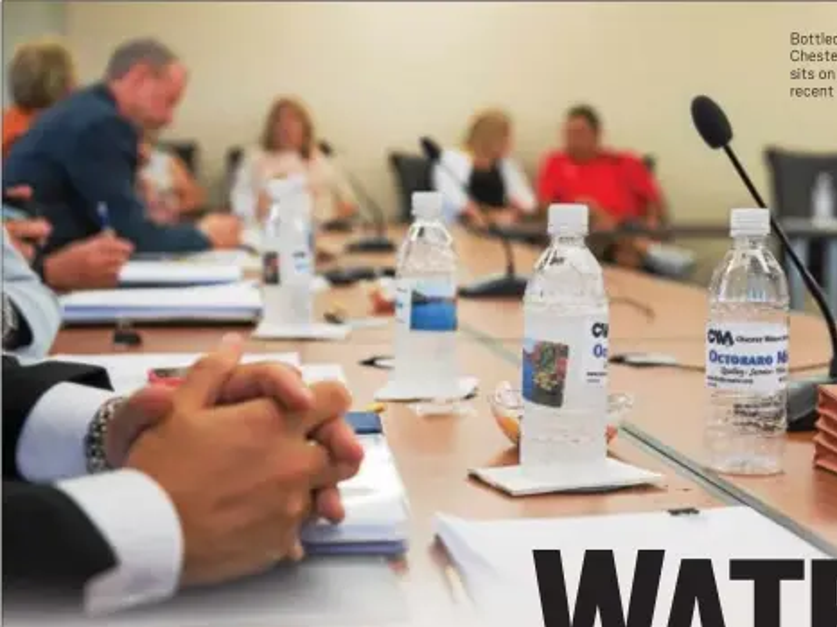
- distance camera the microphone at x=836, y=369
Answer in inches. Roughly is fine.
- About 80 in
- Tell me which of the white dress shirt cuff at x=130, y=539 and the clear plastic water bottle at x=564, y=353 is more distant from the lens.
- The clear plastic water bottle
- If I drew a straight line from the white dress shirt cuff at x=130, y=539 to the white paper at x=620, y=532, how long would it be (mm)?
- About 376 mm
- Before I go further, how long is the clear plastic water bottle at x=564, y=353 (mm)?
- About 208 mm
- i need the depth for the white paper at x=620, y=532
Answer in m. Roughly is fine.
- About 1.56 m
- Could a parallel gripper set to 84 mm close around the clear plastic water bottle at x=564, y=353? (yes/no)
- Yes
